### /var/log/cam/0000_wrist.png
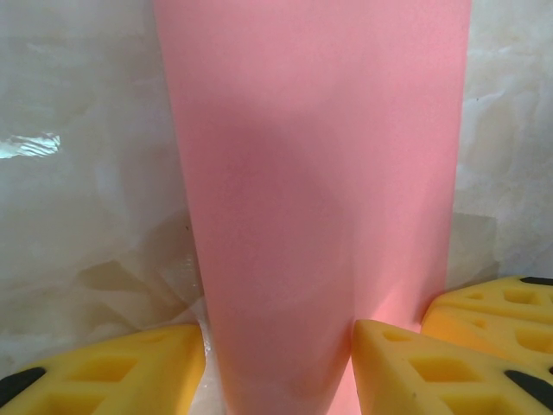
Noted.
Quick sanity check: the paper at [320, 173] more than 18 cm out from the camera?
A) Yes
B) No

B)

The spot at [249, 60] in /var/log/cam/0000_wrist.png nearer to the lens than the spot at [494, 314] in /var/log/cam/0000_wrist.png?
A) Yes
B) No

A)

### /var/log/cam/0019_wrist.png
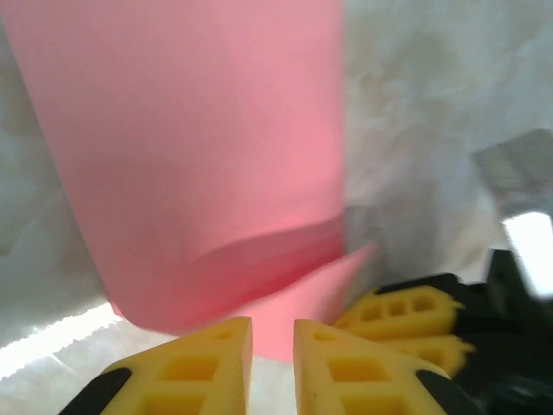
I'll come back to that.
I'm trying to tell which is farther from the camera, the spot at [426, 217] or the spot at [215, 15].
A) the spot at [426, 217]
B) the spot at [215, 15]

A)

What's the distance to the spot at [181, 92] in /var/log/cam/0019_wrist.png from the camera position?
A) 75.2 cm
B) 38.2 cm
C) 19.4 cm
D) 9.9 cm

D)

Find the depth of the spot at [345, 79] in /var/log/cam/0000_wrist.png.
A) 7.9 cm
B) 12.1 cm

A)

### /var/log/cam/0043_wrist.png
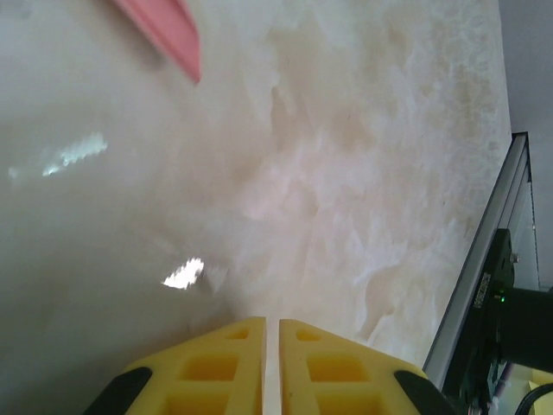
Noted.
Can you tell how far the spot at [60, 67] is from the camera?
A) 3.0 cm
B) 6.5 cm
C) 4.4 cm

B)

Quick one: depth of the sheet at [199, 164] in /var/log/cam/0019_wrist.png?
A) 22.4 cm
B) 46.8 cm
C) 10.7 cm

C)

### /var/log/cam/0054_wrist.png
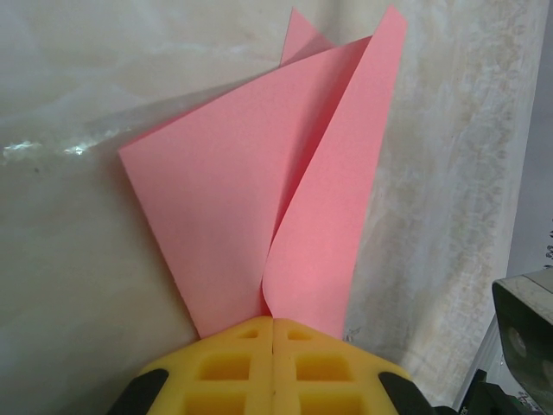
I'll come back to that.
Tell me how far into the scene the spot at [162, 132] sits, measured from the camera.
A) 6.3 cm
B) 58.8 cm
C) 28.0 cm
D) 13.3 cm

A)

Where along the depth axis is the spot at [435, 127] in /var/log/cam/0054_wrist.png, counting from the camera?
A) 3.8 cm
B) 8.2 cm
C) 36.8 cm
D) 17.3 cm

D)

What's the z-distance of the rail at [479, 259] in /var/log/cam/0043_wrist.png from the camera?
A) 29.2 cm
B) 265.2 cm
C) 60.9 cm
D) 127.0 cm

A)

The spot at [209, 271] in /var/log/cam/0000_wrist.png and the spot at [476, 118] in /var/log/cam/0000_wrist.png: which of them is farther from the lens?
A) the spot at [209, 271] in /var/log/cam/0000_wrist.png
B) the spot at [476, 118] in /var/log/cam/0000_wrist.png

B)

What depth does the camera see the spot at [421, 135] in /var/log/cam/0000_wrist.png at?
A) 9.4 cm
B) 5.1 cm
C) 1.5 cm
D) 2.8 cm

A)

